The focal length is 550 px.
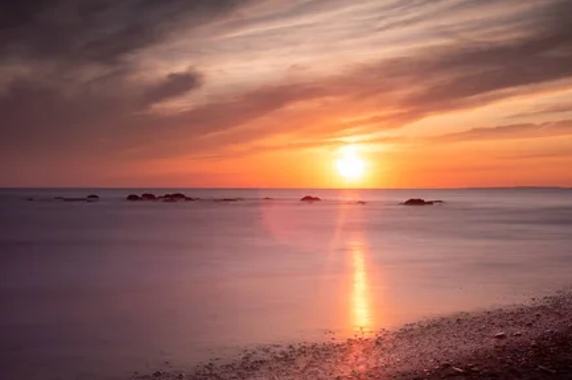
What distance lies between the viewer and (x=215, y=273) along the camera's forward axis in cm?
2613

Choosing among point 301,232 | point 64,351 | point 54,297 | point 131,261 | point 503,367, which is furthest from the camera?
point 301,232

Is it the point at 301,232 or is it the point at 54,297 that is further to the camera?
the point at 301,232

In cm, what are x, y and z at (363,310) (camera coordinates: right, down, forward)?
(241, 373, 1681)

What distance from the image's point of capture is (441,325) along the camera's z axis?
1437 centimetres

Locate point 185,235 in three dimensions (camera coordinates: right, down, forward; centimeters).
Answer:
(-879, 403, 4892)

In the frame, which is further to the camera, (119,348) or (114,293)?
(114,293)

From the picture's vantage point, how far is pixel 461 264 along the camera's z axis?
90.9ft

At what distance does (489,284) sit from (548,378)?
1330 cm

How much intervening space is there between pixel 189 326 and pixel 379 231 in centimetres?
3892

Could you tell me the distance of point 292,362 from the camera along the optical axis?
11450mm

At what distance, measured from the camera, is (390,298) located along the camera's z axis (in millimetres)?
18732

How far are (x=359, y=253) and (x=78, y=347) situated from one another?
22.5 meters

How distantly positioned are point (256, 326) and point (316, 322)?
1665 mm

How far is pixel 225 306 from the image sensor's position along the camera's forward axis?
18.2 m

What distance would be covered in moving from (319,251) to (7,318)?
2123 centimetres

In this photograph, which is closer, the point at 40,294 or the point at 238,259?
the point at 40,294

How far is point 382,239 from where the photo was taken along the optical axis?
44.2m

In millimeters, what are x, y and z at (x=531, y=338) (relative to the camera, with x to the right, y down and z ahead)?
(5390, 3265, 11770)

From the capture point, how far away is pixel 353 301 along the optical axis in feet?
60.7

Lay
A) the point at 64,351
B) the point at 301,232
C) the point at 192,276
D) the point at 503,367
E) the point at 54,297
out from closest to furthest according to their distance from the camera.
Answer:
the point at 503,367 → the point at 64,351 → the point at 54,297 → the point at 192,276 → the point at 301,232

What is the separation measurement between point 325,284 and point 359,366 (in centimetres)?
1154

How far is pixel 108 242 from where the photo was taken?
1691 inches
